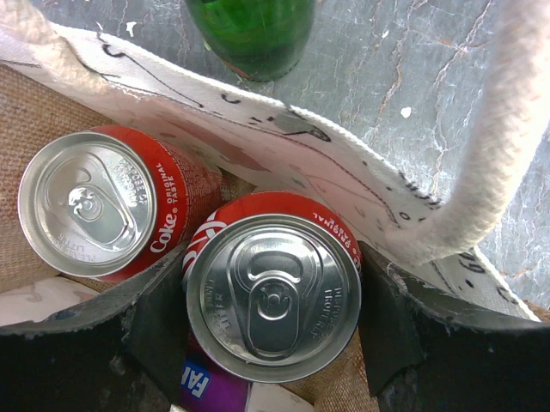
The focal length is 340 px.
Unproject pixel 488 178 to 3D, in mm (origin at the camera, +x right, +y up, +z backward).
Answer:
(43, 5, -69)

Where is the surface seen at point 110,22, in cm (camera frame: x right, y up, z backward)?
(-12.2, 13.1, -23.7)

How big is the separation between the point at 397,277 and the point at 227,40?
0.461 feet

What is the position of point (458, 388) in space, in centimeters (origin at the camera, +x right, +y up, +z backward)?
(3.3, -3.4, -6.1)

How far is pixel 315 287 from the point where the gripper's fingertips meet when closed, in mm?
46

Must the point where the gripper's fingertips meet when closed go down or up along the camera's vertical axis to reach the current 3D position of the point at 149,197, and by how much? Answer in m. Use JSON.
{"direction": "up", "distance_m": 0.022}

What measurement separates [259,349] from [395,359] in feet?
0.133

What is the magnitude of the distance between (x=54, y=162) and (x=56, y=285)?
12.3 centimetres

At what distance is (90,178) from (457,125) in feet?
0.726

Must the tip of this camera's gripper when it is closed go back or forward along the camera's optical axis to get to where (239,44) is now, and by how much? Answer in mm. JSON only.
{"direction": "forward", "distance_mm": 22}

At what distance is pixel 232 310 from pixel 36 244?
0.078 metres

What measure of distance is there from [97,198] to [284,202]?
6.8cm

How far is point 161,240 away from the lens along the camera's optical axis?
125 millimetres

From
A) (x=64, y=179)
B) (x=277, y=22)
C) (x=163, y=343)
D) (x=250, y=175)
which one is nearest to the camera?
(x=163, y=343)

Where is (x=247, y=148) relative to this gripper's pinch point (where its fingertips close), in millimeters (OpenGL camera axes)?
(-12, 45, -4)

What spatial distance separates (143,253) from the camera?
0.122 metres

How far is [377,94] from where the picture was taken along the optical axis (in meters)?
0.229

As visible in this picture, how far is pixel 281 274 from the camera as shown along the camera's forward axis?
0.341 feet

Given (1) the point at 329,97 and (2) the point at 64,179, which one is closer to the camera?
(2) the point at 64,179

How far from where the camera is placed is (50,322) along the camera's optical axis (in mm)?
68

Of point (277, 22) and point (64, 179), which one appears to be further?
point (277, 22)

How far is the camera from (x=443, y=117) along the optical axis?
0.227 meters

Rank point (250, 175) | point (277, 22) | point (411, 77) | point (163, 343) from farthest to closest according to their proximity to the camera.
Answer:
1. point (411, 77)
2. point (250, 175)
3. point (277, 22)
4. point (163, 343)

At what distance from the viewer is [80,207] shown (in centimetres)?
12.0

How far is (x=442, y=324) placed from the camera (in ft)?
0.209

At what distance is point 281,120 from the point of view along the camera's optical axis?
10.9 cm

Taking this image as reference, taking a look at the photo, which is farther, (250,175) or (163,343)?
(250,175)
